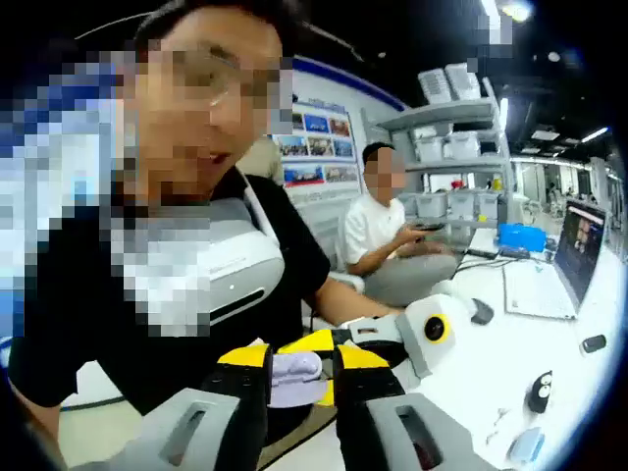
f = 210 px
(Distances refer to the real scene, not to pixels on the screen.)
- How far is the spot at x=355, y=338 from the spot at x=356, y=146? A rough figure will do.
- 2.24 m
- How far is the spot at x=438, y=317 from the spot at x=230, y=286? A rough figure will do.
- 0.18 m
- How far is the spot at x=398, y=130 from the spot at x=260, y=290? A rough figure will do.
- 2.86 m
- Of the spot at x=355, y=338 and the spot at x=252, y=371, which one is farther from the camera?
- the spot at x=355, y=338
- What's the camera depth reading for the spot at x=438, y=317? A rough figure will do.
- 0.15 m
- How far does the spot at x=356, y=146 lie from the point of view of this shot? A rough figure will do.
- 2.00 m
